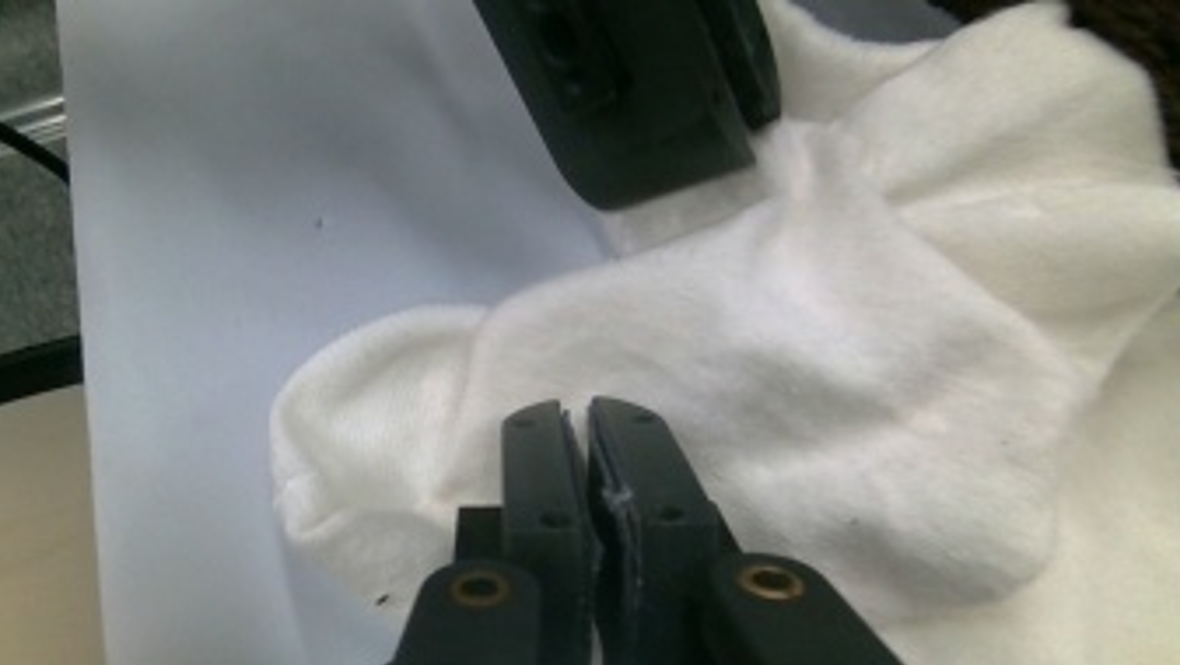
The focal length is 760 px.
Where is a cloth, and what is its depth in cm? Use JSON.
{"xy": [870, 341], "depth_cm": 8.5}
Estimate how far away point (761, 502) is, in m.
0.088
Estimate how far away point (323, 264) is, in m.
0.142
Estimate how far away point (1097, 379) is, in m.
0.088
